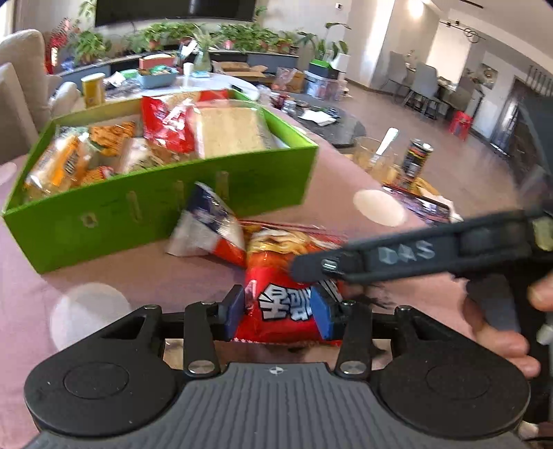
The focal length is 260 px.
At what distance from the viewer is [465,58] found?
3.07 metres

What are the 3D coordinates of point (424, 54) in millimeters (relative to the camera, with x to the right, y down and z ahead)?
(2926, -3489, 3561)

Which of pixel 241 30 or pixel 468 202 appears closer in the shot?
pixel 468 202

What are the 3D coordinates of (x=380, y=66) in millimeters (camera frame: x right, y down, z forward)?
(1729, -2737, 3408)

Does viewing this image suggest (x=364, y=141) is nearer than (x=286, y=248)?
No

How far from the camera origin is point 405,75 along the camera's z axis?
3269mm

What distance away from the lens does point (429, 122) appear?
3.37m

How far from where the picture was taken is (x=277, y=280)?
155 mm

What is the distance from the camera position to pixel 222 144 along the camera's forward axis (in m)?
0.24

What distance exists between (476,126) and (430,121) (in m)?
1.90

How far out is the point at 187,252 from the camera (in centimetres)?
19.6

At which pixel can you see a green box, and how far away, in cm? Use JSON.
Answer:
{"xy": [166, 207], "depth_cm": 18.6}

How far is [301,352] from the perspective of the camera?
0.16m

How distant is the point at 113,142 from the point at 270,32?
8.827 feet

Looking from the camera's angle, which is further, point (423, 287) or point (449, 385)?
point (423, 287)

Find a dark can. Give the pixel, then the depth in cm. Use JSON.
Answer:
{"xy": [416, 159], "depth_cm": 47.7}

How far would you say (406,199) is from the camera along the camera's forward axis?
1.366 feet

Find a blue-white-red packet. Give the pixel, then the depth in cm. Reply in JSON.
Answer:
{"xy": [207, 225], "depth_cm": 18.4}

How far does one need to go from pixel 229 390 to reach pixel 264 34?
2843 mm

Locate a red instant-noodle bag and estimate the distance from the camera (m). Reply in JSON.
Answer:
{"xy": [277, 276], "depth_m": 0.156}
